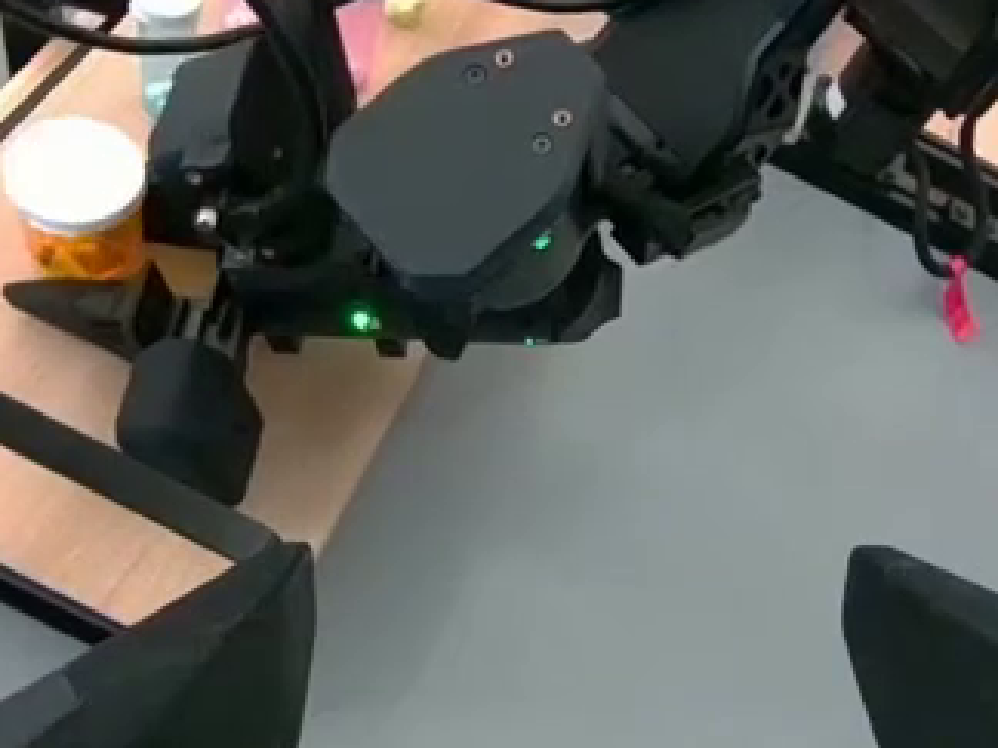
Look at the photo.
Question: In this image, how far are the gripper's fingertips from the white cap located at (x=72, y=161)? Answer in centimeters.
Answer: The white cap located at (x=72, y=161) is 29.6 cm away.

